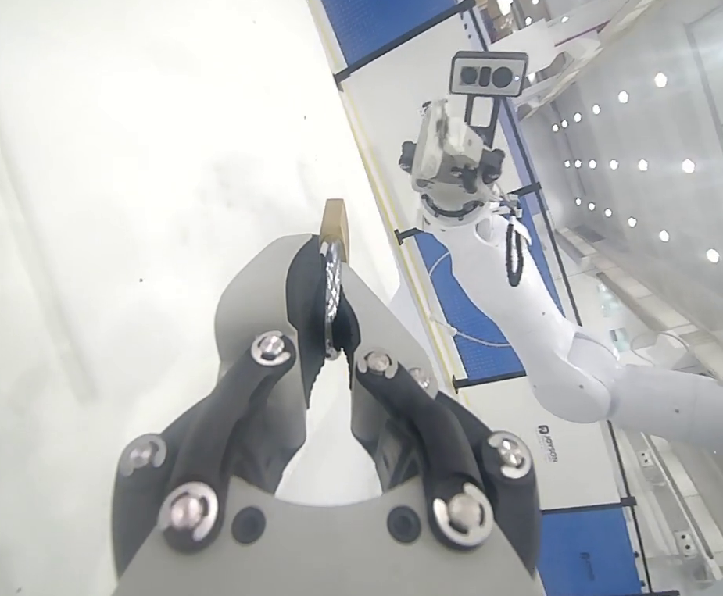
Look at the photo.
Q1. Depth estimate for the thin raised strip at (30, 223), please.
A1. 16.2 cm

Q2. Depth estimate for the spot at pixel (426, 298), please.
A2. 335.6 cm

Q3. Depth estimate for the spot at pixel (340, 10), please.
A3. 268.0 cm

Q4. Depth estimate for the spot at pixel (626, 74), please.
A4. 535.0 cm

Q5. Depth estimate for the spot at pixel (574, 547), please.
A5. 371.7 cm

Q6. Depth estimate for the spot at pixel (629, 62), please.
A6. 522.8 cm

